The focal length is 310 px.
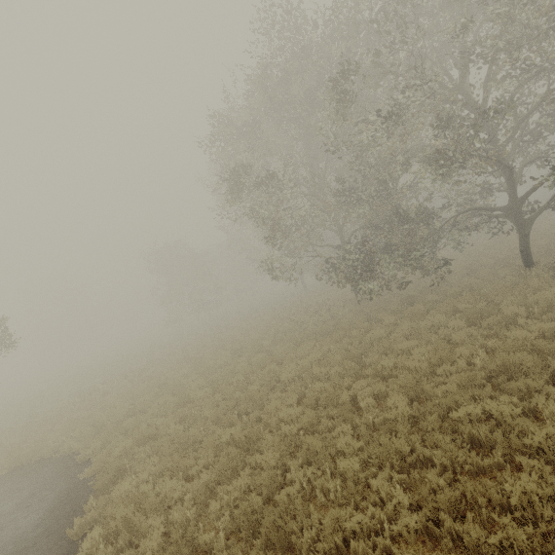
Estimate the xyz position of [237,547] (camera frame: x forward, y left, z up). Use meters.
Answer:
(5.40, 0.71, -4.72)

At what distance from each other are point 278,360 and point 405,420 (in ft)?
26.4

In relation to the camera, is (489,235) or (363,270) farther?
(489,235)

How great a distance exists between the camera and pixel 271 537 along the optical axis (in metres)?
5.03

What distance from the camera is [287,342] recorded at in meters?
16.3

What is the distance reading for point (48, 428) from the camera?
16.2 metres

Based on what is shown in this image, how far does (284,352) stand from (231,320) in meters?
19.9

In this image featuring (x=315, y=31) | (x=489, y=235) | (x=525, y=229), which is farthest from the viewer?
(x=489, y=235)

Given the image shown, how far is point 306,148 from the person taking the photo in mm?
20239

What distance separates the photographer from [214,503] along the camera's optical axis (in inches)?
246

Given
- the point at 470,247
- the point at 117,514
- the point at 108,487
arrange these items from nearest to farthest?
the point at 117,514
the point at 108,487
the point at 470,247

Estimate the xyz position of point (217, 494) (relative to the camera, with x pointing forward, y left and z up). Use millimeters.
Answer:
(6893, 1347, -4845)

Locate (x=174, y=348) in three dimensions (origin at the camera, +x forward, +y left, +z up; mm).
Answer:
(28600, 9584, -6591)

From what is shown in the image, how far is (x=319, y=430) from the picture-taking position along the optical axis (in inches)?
307

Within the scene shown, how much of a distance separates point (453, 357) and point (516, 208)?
959 centimetres

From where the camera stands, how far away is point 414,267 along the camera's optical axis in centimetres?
1611

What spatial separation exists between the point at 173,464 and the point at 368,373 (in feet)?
20.6

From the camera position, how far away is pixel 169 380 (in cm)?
1755

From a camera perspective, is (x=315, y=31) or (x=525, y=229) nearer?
(x=525, y=229)

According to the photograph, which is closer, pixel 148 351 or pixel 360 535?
pixel 360 535

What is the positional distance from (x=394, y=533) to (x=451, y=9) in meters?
18.9
